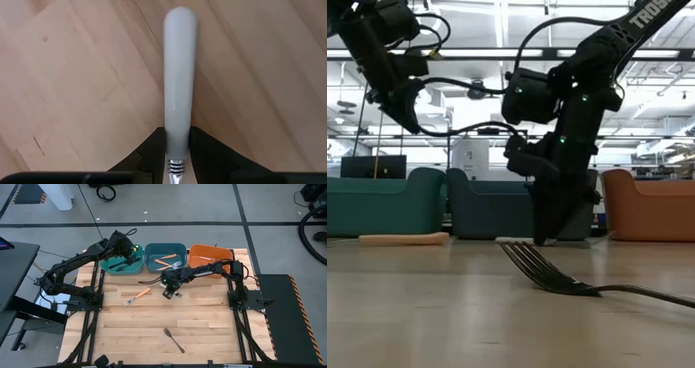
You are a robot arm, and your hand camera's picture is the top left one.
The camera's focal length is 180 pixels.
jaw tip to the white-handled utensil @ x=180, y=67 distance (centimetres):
4
